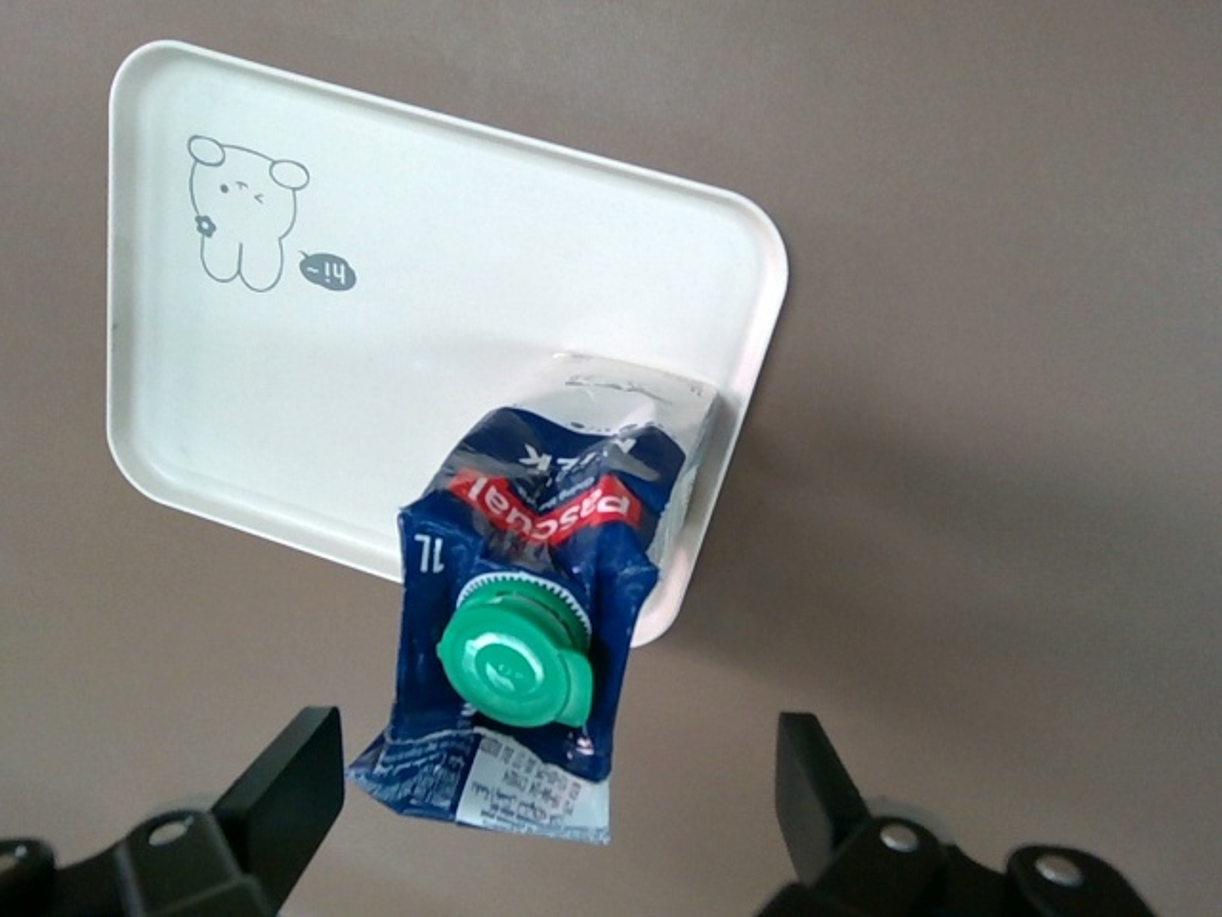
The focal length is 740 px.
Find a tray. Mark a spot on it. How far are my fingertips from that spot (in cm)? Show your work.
Where the fingertips would meet: at (567, 730), depth ≈ 16.4 cm
Tray: at (346, 266), depth ≈ 34.1 cm
Forward = object depth − fingertip depth = 34.1 − 16.4 = 17.7 cm
Right of the fingertips ≈ -11.4 cm
Down from the fingertips ≈ -15.0 cm
Distance = √(forward² + right² + down²) = √(17.7² + (-11.4)² + (-15.0)²) = 25.9 cm
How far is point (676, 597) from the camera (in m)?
0.357
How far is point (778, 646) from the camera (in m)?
0.366
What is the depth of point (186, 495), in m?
0.395
